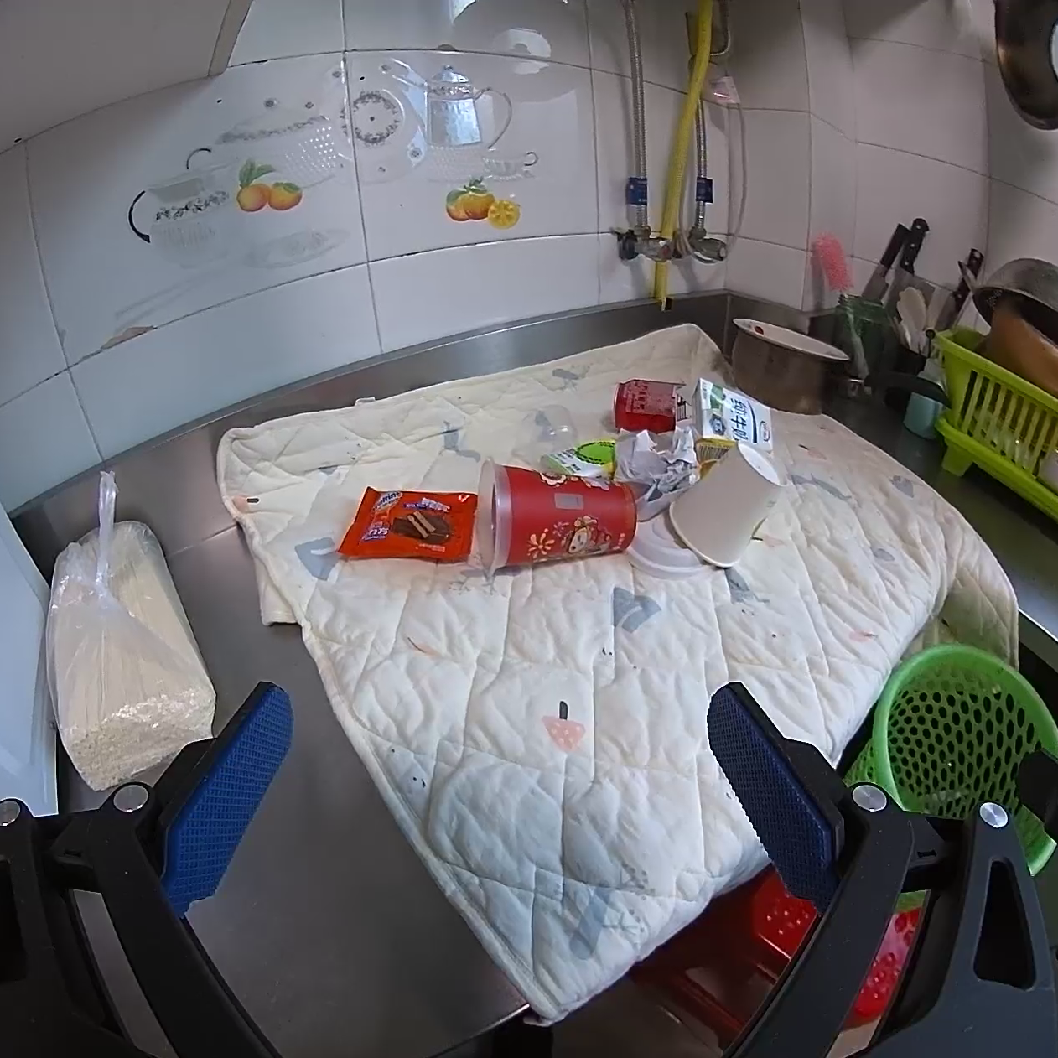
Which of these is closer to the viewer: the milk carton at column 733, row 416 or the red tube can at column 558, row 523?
The red tube can is in front.

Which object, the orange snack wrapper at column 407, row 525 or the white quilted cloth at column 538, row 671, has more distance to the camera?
The orange snack wrapper is further away.

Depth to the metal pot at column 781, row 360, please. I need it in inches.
Estimated at 23.6 inches.

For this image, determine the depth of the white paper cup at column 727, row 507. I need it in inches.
It's roughly 14.4 inches from the lens.

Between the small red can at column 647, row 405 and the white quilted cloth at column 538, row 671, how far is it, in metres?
I get 0.338 metres.

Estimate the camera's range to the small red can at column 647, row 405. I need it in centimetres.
53.5 centimetres.

